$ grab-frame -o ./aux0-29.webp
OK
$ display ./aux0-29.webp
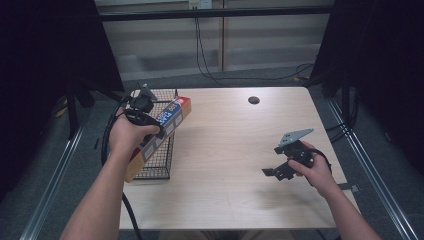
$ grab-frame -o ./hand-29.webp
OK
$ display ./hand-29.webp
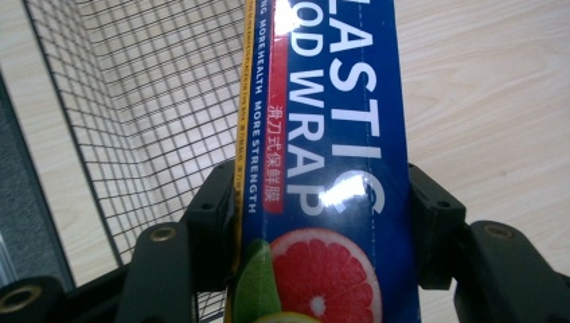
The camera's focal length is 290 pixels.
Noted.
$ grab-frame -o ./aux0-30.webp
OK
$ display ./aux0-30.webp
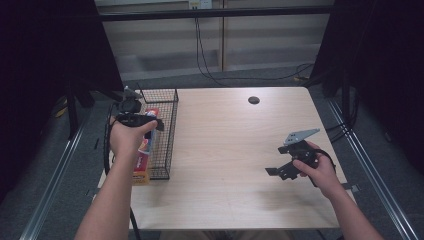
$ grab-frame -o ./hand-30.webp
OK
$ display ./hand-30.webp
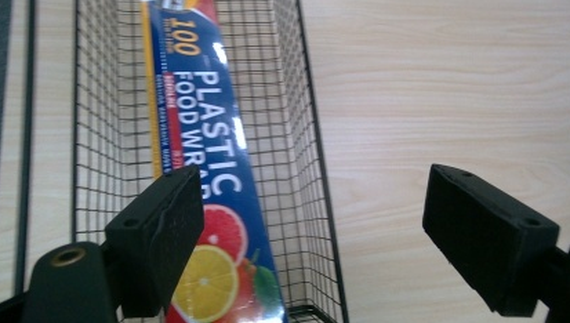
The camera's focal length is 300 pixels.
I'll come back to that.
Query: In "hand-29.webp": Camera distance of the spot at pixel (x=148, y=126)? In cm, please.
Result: 26.3 cm or so.
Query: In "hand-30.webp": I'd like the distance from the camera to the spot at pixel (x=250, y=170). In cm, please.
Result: Somewhere near 15.7 cm.
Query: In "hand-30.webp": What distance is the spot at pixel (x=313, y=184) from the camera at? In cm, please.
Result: Close to 27.1 cm.
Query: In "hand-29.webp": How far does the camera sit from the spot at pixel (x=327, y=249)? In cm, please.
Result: Approximately 7.5 cm.
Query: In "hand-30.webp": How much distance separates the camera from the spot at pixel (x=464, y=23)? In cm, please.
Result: Estimated at 34.7 cm.
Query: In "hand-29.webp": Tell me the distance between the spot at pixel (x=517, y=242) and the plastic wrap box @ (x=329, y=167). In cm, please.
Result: Straight line: 4.6 cm.
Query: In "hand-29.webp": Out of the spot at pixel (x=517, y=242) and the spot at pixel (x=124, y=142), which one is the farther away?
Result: The spot at pixel (x=124, y=142) is deeper.
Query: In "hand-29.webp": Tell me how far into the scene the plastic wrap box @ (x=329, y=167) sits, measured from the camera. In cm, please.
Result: 8.2 cm, roughly.
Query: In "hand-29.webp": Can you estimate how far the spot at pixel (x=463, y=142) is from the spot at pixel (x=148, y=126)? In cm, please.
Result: Roughly 29.3 cm in a straight line.
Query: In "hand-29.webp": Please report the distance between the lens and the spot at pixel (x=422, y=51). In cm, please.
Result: The depth is 27.8 cm.
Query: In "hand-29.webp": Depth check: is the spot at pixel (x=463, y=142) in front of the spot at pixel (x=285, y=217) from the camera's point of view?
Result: no
